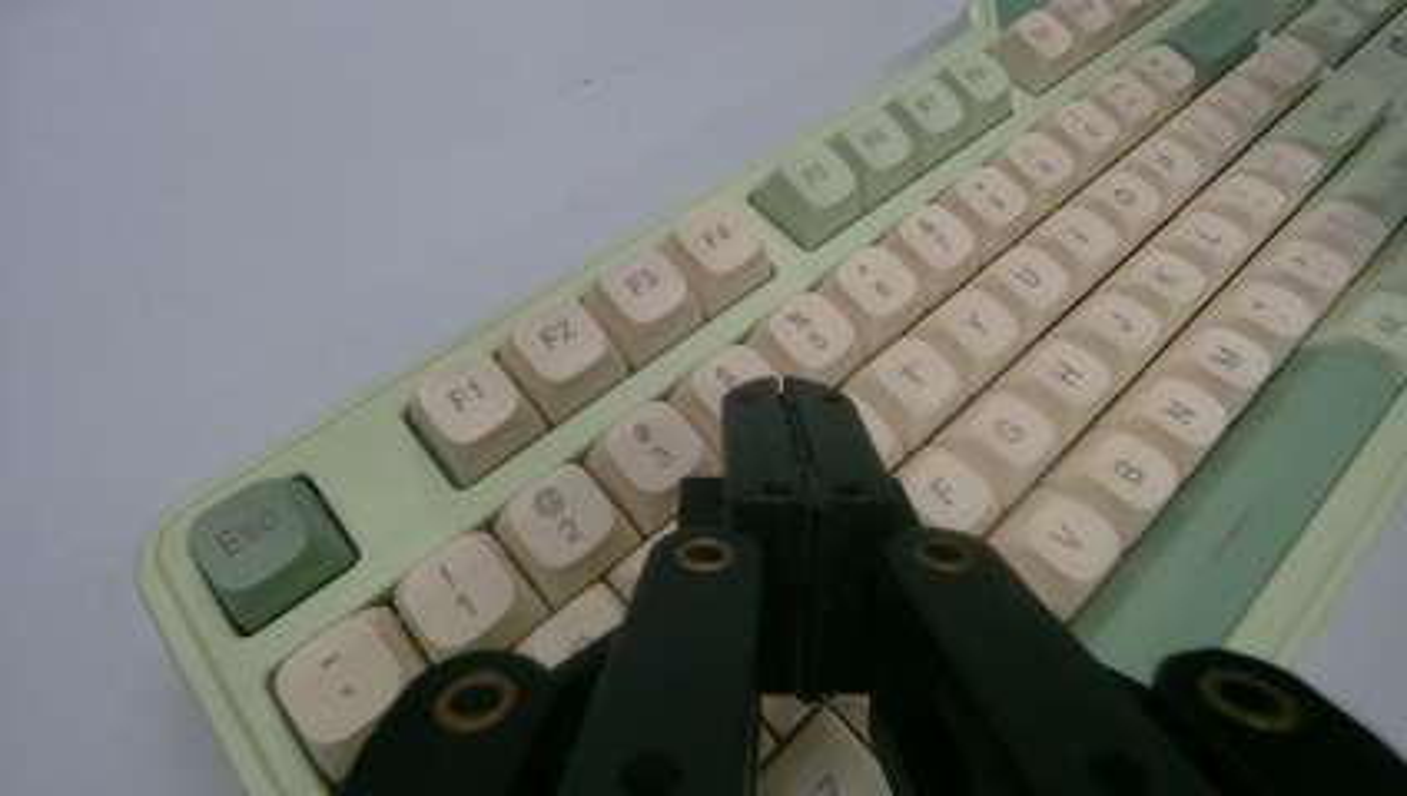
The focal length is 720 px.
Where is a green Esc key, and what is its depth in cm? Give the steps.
Location: (270, 545)
Endpoints: (234, 496), (300, 595)
Apparent size = sqrt((300 - 234)**2 + (595 - 496)**2) = 119 px
True size ~ 1.8 cm
Distance from the camera = focal length * true size / apparent size = 720 * 1.8 / 119 = 10.9 cm
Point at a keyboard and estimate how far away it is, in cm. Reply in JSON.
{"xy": [1066, 253], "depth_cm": 15.4}
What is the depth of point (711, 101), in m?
0.23
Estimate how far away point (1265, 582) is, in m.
0.12
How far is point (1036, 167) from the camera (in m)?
0.16
